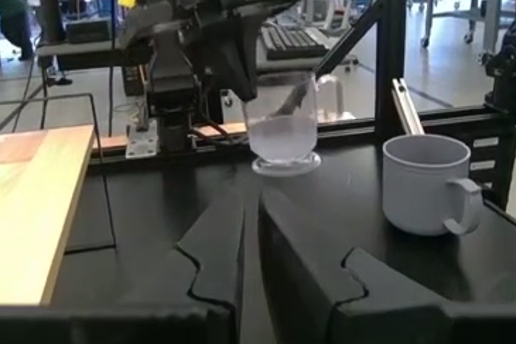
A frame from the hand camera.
Q: How much distance separates the camera from the grey mug? Tell me briefly.
A: It's 46.7 centimetres away.
Q: Would you mind estimating how wide the grey mug is? Tell me briefly.
A: Close to 9.7 centimetres.
Q: The handle at pixel (x=461, y=227) is how far from the camera? Tell me briefly.
A: 45.3 centimetres.
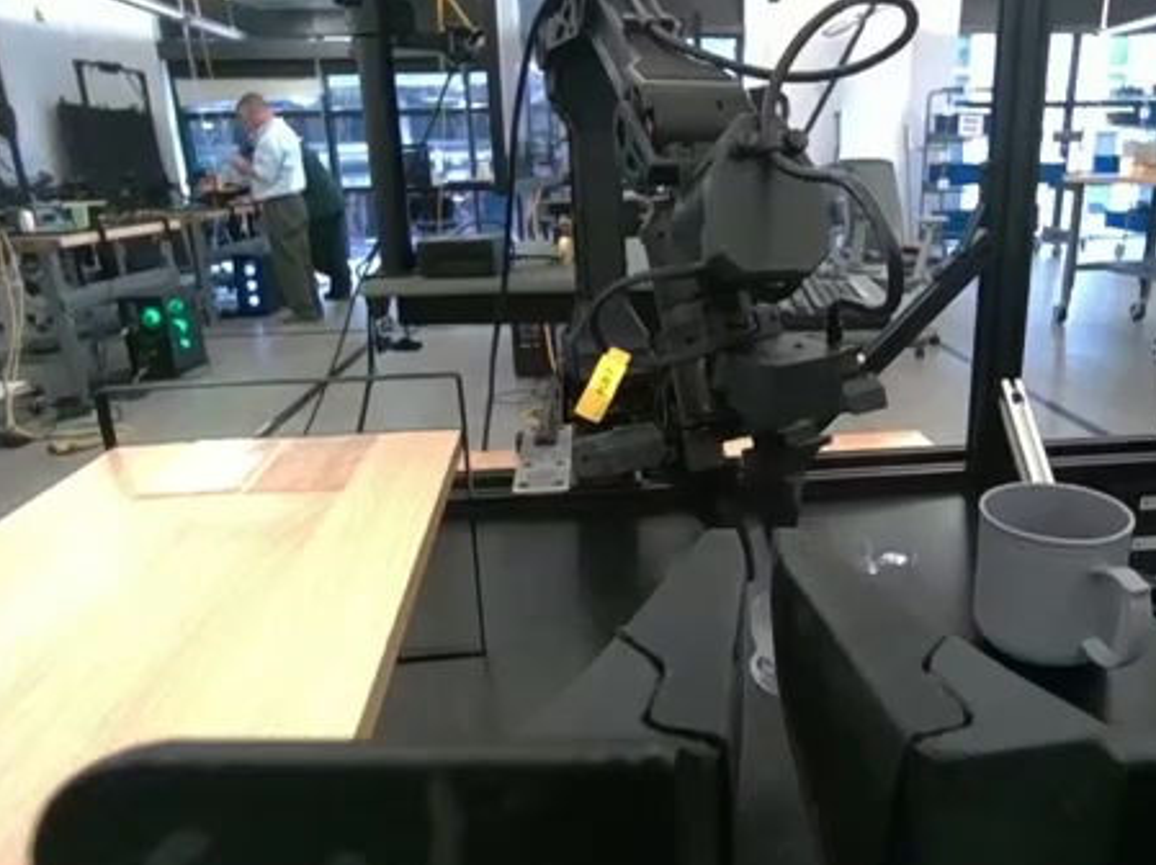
Q: How much distance separates the camera from the handle at pixel (x=1113, y=652)? Tell me briefly.
A: It's 46.0 centimetres away.
Q: Would you mind estimating how wide the mug is? Tell me briefly.
A: Close to 9.4 centimetres.
Q: The mug is how far from the camera? Tell me briefly.
A: 47.1 centimetres.
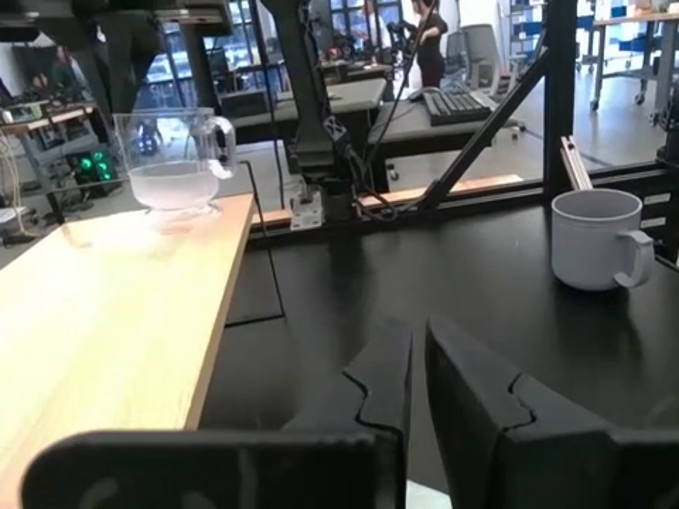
Q: How much distance separates the camera from the handle at pixel (x=631, y=280)? Tell me briefly.
A: It's 44.9 centimetres away.
Q: The grey mug is how far from the camera? Tell me briefly.
A: 45.5 centimetres.
